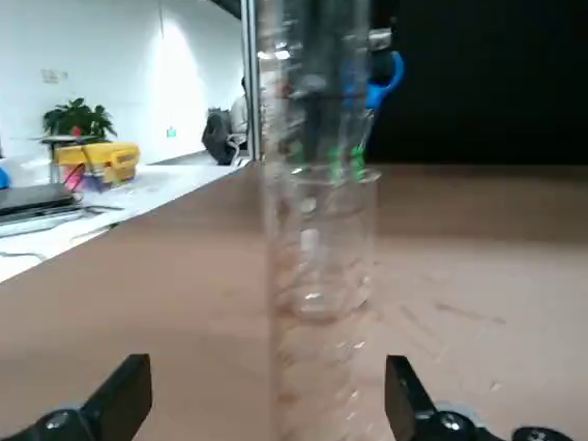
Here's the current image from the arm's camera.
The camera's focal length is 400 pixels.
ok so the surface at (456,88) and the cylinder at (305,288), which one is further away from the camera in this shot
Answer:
Of the surface at (456,88) and the cylinder at (305,288), the one with the larger depth is the surface at (456,88).
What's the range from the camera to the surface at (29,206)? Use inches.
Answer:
Seen from the camera, the surface at (29,206) lies at a depth of 27 in.
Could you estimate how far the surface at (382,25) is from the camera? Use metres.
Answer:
The surface at (382,25) sits 0.34 m from the camera.
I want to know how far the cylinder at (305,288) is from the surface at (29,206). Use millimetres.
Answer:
The distance separating the cylinder at (305,288) and the surface at (29,206) is roughly 547 mm.
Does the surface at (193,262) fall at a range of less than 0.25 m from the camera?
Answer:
no
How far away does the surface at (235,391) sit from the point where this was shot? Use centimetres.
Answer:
Looking through the camera, the surface at (235,391) is about 26 cm away.
